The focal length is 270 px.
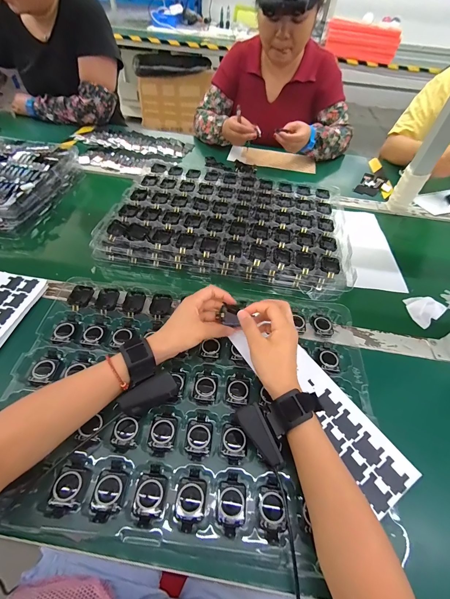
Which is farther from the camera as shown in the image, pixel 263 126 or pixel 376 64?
pixel 376 64

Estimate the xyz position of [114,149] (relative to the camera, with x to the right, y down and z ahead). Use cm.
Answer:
(-34.7, -46.9, 84.4)

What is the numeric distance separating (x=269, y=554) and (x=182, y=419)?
0.543 ft

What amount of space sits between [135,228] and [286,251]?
0.298m

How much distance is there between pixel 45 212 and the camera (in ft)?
2.072

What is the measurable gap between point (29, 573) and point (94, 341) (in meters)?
0.374

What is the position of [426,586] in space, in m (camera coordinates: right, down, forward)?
(0.336, 0.480, 0.451)

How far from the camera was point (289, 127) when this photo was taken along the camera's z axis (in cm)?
76.9

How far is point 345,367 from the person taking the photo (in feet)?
1.341

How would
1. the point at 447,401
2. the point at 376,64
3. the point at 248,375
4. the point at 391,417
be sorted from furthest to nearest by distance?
the point at 376,64 → the point at 391,417 → the point at 447,401 → the point at 248,375

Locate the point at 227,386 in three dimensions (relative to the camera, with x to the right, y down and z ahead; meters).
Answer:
(0.004, 0.124, 0.387)

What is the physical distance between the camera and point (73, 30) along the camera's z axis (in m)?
0.845

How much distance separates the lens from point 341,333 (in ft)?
1.493

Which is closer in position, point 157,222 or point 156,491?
point 156,491

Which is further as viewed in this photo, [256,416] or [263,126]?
[263,126]

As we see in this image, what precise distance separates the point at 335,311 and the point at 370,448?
0.213m

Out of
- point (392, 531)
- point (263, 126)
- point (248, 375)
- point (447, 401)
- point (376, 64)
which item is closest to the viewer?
point (392, 531)

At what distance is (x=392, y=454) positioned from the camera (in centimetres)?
32.8

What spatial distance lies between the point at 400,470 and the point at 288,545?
0.511ft

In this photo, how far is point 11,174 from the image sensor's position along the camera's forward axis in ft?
1.974

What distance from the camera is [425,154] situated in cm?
61.1

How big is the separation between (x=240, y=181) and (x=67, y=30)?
783mm

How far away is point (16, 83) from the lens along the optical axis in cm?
99.4
